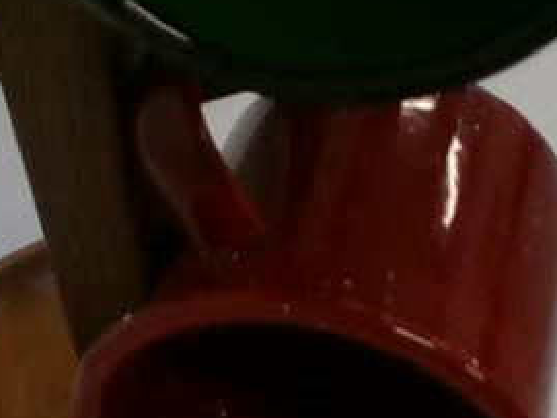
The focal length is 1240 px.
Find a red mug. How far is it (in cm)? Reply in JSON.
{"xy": [352, 330], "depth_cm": 22.1}
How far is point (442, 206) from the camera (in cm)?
24.8
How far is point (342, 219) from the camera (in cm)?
23.8
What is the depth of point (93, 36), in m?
0.22
